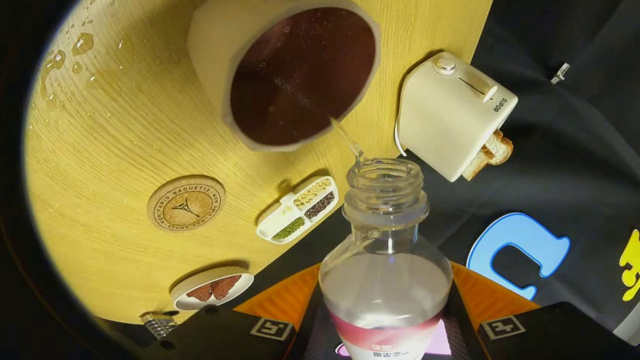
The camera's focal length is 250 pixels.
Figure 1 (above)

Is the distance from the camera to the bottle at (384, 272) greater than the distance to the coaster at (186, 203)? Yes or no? No
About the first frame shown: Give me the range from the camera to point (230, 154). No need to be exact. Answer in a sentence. The depth of point (230, 154) is 0.24 m.
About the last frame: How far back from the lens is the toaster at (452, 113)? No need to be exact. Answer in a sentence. The z-distance from the camera to the toaster at (452, 113) is 0.27 m.
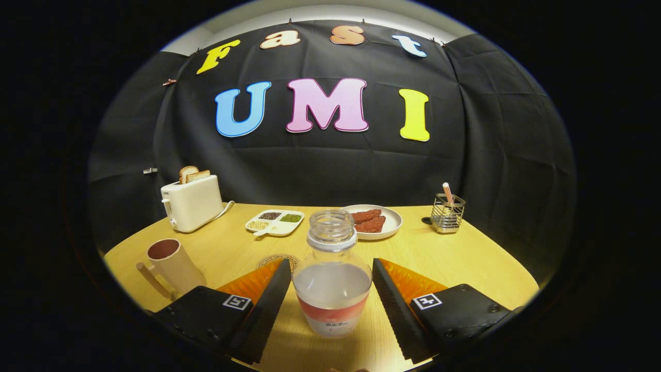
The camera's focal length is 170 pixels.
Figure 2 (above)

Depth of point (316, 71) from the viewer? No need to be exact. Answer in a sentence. The distance from the camera to point (316, 71) is 0.56 m.
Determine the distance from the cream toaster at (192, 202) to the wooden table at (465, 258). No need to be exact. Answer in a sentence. distance from the cream toaster at (192, 202) to the wooden table at (465, 258) is roughly 0.70 m
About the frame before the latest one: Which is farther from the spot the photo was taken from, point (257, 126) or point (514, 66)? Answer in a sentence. Of point (257, 126) and point (514, 66), the camera is farther from point (514, 66).
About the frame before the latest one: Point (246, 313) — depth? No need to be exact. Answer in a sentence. As far as I can tell, point (246, 313) is 0.08 m from the camera.
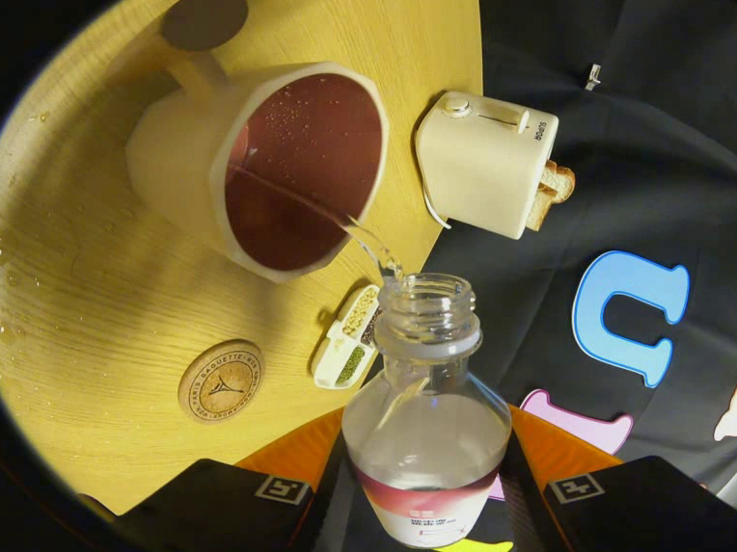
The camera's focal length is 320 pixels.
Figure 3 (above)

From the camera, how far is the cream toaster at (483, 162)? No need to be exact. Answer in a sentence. The cream toaster at (483, 162) appears at a camera distance of 0.29 m.
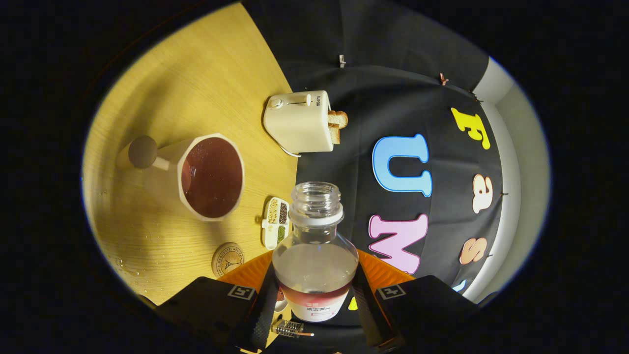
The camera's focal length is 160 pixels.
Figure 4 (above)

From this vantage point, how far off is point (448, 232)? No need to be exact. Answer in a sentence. The distance between the lens and point (448, 232) is 0.58 m.
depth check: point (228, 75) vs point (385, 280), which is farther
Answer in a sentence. Between point (228, 75) and point (385, 280), the more distant from the lens is point (228, 75).
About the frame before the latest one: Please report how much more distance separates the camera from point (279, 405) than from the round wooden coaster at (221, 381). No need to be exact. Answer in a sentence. The camera's distance to point (279, 405) is greater than its distance to the round wooden coaster at (221, 381) by 0.12 m.
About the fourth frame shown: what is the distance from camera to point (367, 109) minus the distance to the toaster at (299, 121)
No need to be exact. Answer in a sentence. Behind the toaster at (299, 121), at a greater camera distance, sits point (367, 109), by 0.37 m.
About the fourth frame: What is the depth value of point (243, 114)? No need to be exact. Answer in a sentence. Point (243, 114) appears at a camera distance of 0.29 m.
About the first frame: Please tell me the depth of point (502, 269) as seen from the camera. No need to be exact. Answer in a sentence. The camera sees point (502, 269) at a depth of 0.49 m.
